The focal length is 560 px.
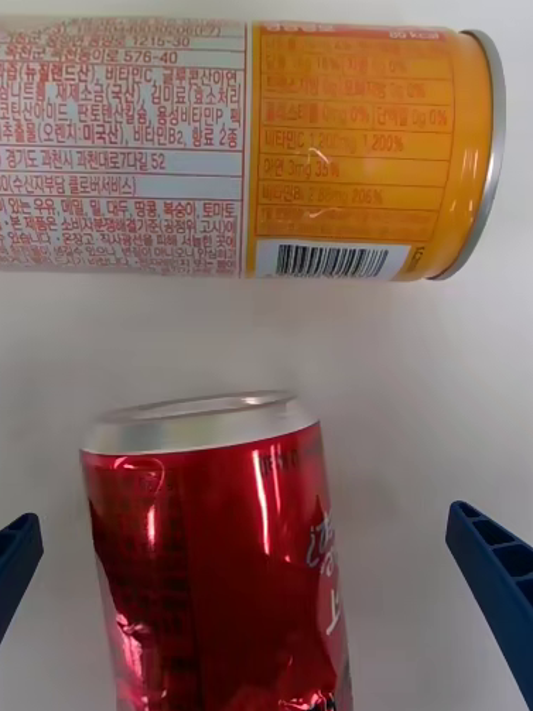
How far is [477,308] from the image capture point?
0.15 m

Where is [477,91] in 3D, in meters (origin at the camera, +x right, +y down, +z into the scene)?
(0.038, -0.047, 0.100)

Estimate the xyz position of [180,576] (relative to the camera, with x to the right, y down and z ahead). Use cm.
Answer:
(-1.6, 4.0, 9.9)

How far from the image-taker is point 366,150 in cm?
10.0

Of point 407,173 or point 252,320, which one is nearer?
point 407,173

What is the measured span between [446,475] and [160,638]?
9.0cm

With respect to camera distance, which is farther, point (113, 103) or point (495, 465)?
point (495, 465)

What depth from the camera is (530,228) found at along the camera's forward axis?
0.511 feet

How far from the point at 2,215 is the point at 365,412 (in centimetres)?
10.1

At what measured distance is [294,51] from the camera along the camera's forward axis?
10.0 centimetres

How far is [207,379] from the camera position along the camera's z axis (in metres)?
0.15

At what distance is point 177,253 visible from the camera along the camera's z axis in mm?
111

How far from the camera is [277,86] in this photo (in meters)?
0.10

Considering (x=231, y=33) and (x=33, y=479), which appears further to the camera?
(x=33, y=479)

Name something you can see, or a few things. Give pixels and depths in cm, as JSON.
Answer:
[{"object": "pale pink can", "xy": [191, 151], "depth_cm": 9.8}, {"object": "red can", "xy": [226, 602], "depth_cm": 10.0}]

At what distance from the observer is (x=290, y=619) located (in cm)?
10.3
